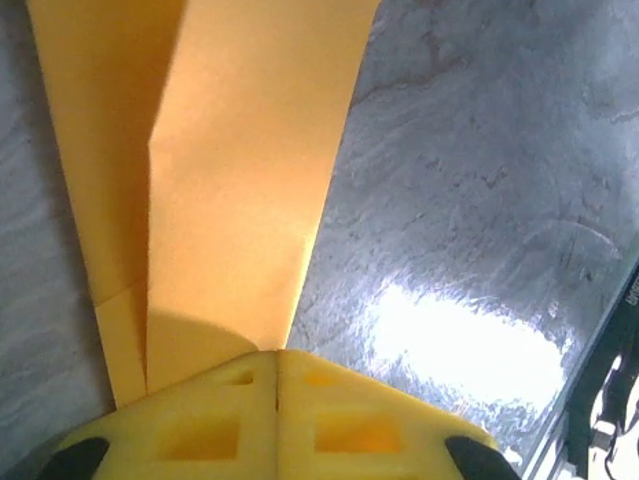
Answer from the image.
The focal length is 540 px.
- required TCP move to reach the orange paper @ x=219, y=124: 0 in to the left, then 2 in up, then 0 in forward.
